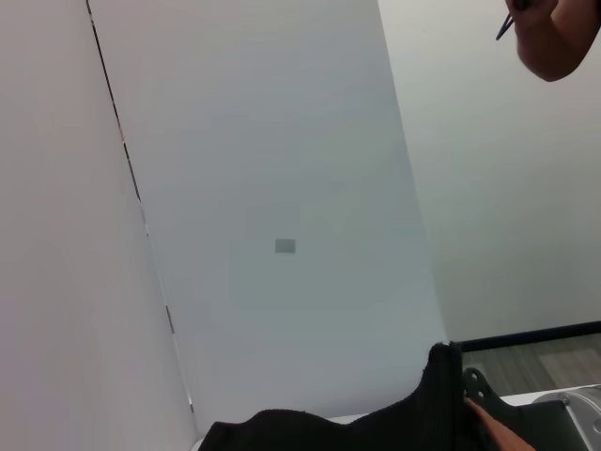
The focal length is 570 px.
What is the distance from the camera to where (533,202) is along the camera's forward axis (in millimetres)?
2394

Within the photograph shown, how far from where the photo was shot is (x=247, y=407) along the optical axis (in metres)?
0.908

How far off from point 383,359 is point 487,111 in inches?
68.96

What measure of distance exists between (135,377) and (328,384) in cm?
29.1

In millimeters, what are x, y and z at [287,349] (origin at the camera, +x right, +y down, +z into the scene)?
(-10, 189, 888)

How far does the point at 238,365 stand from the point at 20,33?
551mm

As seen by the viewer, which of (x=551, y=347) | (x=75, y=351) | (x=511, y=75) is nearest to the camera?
(x=75, y=351)

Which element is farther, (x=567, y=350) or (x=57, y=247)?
(x=567, y=350)

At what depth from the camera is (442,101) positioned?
93.01 inches

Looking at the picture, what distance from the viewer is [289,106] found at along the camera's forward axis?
0.839 m

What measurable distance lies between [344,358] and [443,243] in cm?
169.6

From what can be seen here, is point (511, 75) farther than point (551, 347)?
No

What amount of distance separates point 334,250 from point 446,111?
1.694m

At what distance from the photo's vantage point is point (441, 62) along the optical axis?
7.659 ft

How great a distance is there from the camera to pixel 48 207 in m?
0.663

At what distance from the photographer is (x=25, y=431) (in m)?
0.554

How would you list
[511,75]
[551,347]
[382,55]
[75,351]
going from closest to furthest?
[75,351] < [382,55] < [511,75] < [551,347]

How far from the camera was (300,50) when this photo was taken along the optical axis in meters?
0.826

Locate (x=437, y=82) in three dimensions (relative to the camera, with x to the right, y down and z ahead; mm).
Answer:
(583, -597, 2351)

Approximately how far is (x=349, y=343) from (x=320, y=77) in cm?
39.9

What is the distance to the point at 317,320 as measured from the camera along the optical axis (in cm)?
87.5

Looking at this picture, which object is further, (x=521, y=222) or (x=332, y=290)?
(x=521, y=222)

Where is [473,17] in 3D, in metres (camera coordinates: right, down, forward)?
(0.710, -0.836, 2.288)
